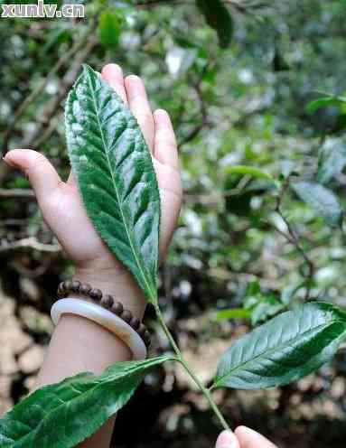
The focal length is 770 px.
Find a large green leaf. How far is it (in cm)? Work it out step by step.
Position in the image: (116, 175)
Opposite edges: (83, 67), (154, 302)
Apparent size = sqrt((154 - 83)^2 + (302 - 67)^2) = 245 px
Physical size ≈ 17.7 cm
Distance from the camera = focal length * physical size / apparent size = 770 * 17.7 / 245 = 55.6 cm
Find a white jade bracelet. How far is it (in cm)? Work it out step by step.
Position in the image: (101, 321)
Opposite edges: (58, 300), (146, 350)
Apparent size = sqrt((146 - 58)^2 + (350 - 300)^2) = 101 px
Physical size ≈ 7.5 cm
Distance from the camera = focal length * physical size / apparent size = 770 * 7.5 / 101 = 57.2 cm
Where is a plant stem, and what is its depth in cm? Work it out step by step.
Position in the image: (190, 369)
Opposite edges: (154, 305), (228, 429)
Apparent size = sqrt((228 - 154)^2 + (429 - 305)^2) = 144 px
Physical size ≈ 9.4 cm
Distance from the camera = focal length * physical size / apparent size = 770 * 9.4 / 144 = 50.3 cm
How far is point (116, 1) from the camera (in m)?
0.829
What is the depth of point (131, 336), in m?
0.571
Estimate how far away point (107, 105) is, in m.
0.571
